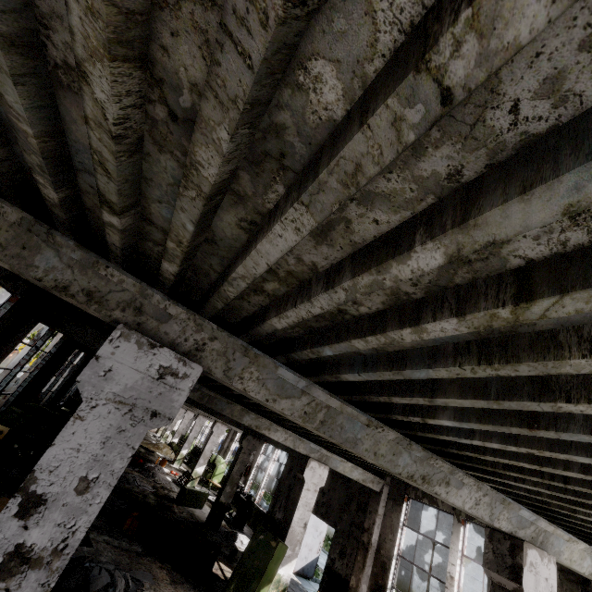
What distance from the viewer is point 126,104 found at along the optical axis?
1376 millimetres

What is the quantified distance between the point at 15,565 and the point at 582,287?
3.54m

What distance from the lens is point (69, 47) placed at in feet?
4.48

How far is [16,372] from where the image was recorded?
29.0 feet

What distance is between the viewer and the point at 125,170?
1.78 meters

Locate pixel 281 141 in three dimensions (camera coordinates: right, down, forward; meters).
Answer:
(-0.06, -0.69, 1.33)

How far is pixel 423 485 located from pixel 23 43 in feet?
17.1

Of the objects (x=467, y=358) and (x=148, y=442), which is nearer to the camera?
(x=467, y=358)

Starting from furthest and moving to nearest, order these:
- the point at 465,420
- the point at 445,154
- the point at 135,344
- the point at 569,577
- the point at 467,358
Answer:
the point at 569,577 → the point at 465,420 → the point at 135,344 → the point at 467,358 → the point at 445,154

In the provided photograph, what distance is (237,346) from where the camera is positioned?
2.98 m

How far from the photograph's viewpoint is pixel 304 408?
3.26m

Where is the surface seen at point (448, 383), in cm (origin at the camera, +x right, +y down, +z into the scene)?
(134, 77, 260)

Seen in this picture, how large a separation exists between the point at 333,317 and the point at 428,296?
90 cm

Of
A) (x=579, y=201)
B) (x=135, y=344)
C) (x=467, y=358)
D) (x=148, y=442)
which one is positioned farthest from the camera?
(x=148, y=442)

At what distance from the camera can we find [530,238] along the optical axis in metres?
1.24

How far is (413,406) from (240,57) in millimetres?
3571

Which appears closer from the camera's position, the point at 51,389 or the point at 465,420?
the point at 465,420

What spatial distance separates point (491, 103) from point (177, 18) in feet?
3.73

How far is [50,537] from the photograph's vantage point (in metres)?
2.04

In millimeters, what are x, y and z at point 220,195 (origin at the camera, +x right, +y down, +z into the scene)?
(-439, -585, 1725)

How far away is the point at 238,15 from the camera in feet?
2.81

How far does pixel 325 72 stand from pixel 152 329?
251 cm
